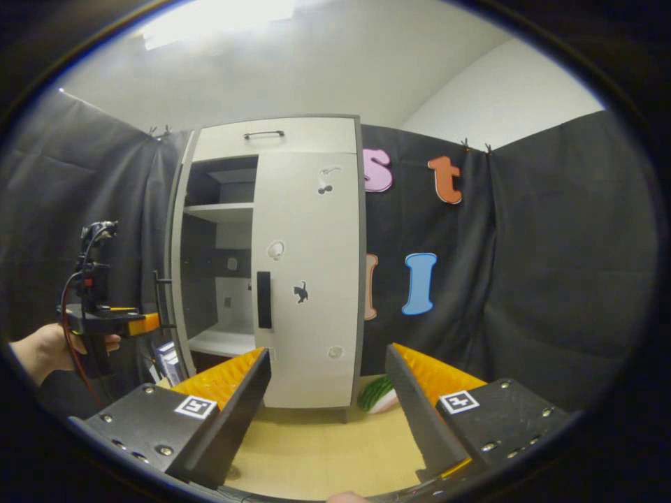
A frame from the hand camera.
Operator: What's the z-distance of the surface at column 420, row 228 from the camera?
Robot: 937 mm.
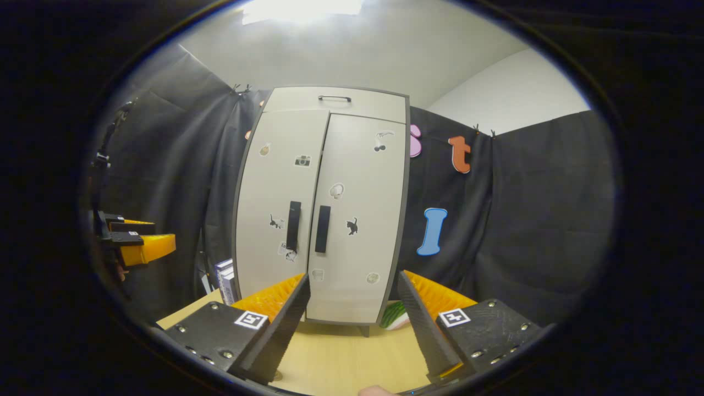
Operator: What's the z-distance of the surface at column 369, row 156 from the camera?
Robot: 505 mm.
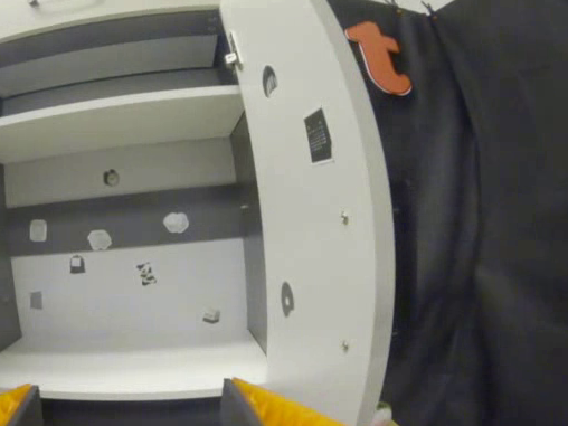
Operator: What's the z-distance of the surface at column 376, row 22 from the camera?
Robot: 999 mm.
